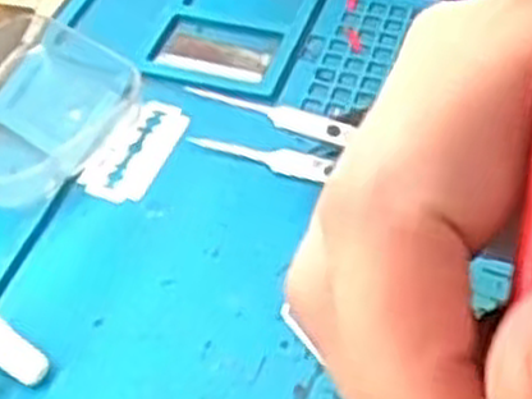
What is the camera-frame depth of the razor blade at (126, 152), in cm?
31.7
